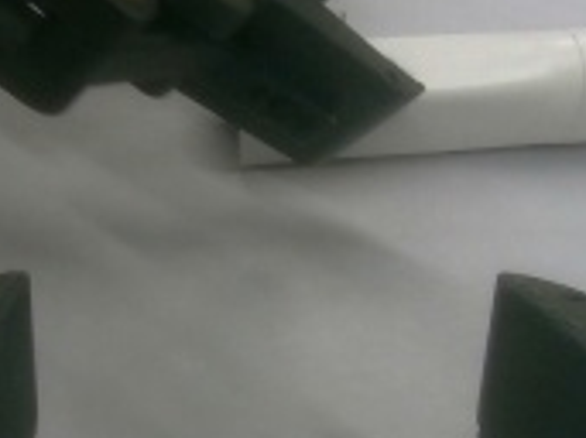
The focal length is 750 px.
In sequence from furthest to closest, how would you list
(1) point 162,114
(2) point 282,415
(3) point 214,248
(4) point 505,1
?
(4) point 505,1 → (1) point 162,114 → (3) point 214,248 → (2) point 282,415

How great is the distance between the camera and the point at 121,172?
164 mm

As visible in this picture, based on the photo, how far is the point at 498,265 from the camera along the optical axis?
158mm

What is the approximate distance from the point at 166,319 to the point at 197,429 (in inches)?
0.92

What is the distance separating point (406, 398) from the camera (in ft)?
0.450

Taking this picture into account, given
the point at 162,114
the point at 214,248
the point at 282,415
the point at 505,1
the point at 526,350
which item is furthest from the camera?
the point at 505,1

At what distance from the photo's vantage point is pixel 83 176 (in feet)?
0.531

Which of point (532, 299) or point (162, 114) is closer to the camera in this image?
point (532, 299)

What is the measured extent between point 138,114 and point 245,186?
0.108ft

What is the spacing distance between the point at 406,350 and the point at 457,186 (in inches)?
1.75

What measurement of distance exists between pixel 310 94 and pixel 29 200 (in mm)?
68

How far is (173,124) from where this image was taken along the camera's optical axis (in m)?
0.174

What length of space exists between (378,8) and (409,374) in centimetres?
10.8

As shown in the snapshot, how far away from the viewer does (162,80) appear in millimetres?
114

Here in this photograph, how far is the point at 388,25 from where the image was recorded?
8.00 inches

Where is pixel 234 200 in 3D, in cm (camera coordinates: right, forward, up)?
(-1.3, 16.2, 0.4)

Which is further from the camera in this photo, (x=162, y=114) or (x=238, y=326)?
(x=162, y=114)

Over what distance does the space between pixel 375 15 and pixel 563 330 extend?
138 mm

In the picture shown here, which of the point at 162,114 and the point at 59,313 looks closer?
the point at 59,313

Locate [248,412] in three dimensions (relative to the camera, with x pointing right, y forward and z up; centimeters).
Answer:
(-0.8, 13.2, -3.5)

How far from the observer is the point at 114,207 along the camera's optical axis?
0.158 metres

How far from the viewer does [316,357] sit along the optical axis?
14.1cm

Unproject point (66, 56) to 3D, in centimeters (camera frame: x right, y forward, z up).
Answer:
(-2.8, 9.0, 2.0)
